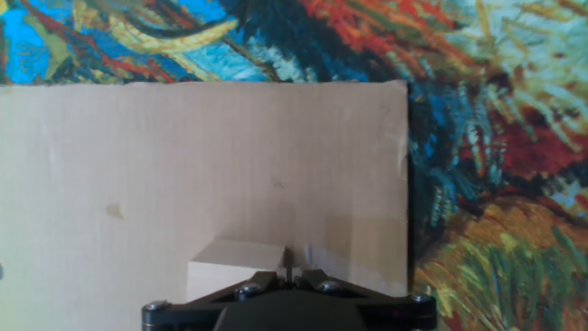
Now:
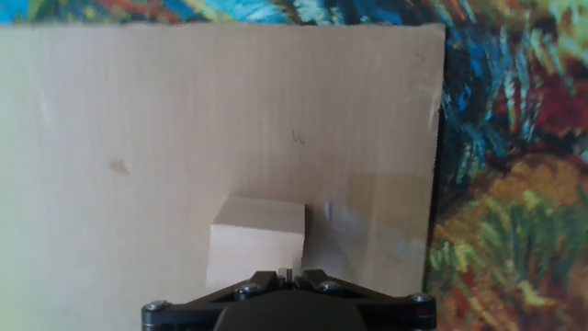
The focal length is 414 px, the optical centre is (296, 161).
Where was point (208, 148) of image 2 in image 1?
[195, 194]
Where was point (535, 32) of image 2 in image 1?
[491, 86]
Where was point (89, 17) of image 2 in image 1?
[97, 77]
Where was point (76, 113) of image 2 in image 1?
[79, 163]
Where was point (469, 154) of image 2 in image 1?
[440, 198]
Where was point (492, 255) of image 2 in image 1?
[476, 299]
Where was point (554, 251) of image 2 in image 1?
[540, 295]
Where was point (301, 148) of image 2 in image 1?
[281, 193]
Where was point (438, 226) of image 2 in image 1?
[418, 269]
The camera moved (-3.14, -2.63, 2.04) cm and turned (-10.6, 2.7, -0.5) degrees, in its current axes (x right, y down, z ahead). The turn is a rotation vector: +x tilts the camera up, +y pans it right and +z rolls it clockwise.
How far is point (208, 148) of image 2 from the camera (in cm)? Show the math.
Match in image 1: (195, 194)
Lens distortion: small
Corrected for the turn = (195, 194) rotated by (10.6, -2.7, 0.5) degrees = (174, 116)
Shift in x = 174 − 208 = -34 px
Pixels from centre = 174 − 296 = -122 px
Depth = (focal length × move right − pixels from centre × move ahead) / shift = (414 × (-3.14) − (-122) × 2.04) / (-34) = (-1299.96 − (-248.88)) / (-34) = -1051.08 / (-34) = 30.9 cm
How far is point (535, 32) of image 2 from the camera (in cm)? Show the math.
Match in image 1: (491, 86)
Lens distortion: small
Corrected for the turn = (491, 86) rotated by (10.6, -2.7, 0.5) degrees = (478, 7)
Shift in x = 478 − 535 = -57 px
Pixels from centre = 478 − 296 = 182 px
Depth = (focal length × move right − pixels from centre × move ahead) / shift = (414 × (-3.14) − 182 × 2.04) / (-57) = (-1299.96 − 371.28) / (-57) = -1671.24 / (-57) = 29.3 cm
